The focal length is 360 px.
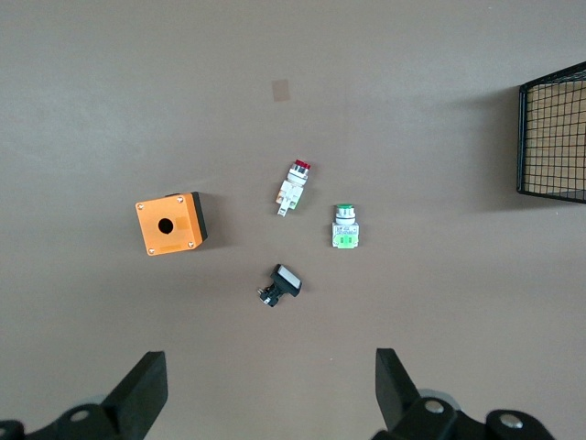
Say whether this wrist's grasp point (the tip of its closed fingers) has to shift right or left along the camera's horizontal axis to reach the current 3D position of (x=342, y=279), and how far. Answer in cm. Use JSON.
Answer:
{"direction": "right", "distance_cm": 8.5}

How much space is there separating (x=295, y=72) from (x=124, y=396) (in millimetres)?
483

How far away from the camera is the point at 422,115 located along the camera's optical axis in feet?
1.689

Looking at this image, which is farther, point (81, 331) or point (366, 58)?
point (81, 331)

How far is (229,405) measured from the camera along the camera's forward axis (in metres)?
0.610

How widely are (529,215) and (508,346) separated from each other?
215mm

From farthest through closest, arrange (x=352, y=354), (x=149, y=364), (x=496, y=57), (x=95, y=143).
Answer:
(x=352, y=354)
(x=95, y=143)
(x=496, y=57)
(x=149, y=364)

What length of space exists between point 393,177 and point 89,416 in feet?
1.617

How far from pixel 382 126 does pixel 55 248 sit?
547mm

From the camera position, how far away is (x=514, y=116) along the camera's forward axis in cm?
51.2

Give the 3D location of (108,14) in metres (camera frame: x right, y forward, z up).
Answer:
(-0.267, 0.501, 0.299)

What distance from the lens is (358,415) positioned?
23.88 inches

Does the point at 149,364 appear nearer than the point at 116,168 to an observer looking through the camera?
Yes

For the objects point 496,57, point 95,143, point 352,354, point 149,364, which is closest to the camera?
point 149,364

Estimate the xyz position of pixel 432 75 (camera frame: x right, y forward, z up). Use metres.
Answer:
(0.196, 0.505, 0.212)

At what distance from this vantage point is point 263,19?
19.56 inches

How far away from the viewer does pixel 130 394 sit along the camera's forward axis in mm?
117

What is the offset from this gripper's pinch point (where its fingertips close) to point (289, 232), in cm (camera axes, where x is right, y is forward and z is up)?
(0.1, 38.7, 4.9)

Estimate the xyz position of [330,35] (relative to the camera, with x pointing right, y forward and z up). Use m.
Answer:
(0.048, 0.498, 0.266)

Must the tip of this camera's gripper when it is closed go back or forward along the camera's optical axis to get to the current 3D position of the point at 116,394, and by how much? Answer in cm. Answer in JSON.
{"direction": "back", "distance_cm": 4.8}

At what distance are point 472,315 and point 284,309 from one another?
304mm

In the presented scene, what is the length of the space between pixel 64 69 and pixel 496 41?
62.3 centimetres

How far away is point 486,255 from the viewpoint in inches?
21.63

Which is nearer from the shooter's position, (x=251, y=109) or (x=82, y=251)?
(x=251, y=109)

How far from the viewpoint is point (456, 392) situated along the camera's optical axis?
593 millimetres

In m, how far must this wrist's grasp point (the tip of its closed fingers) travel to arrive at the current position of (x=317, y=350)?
0.449

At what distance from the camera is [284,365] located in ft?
1.944
